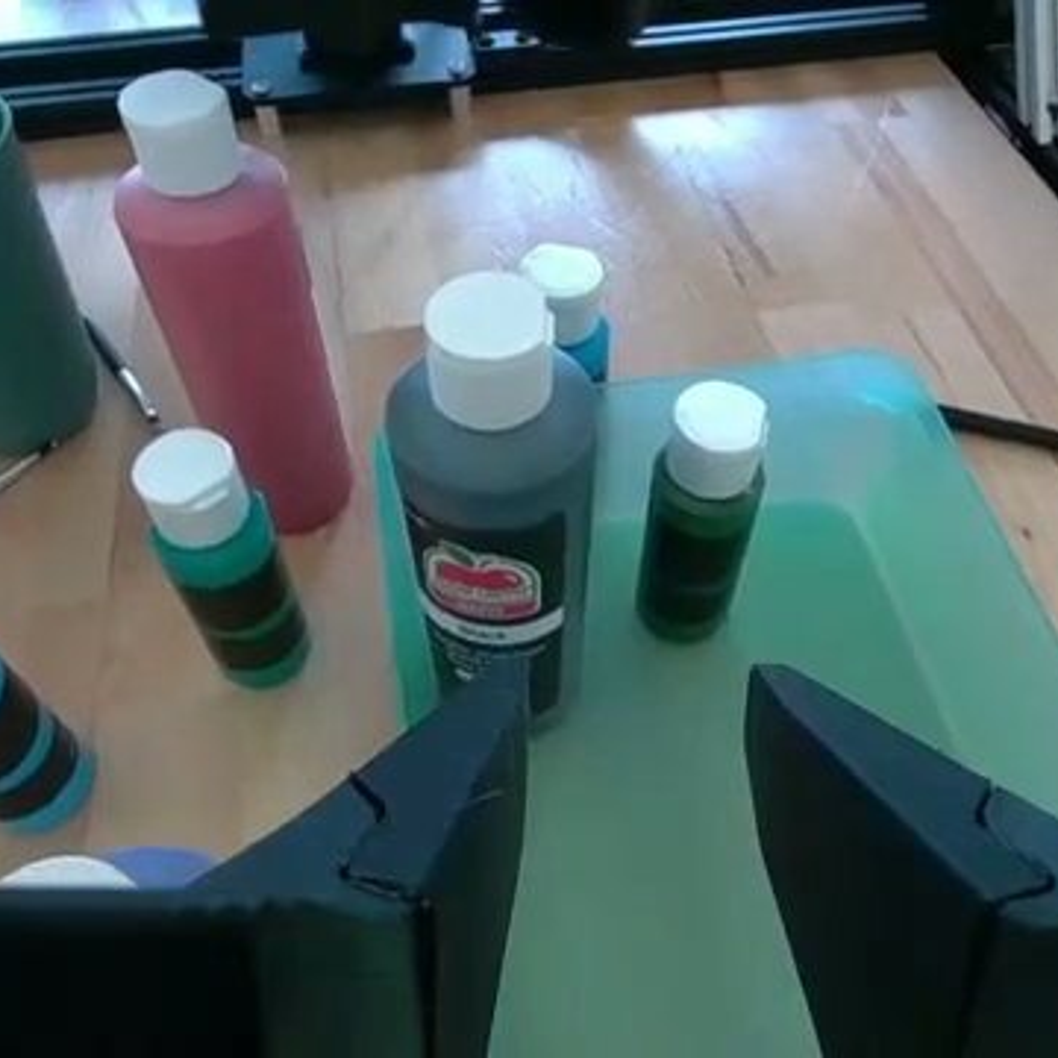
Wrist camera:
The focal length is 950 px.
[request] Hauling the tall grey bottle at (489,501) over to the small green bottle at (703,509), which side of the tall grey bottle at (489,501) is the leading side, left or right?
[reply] right
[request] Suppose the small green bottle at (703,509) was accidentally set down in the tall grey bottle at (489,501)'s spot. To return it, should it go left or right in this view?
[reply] right
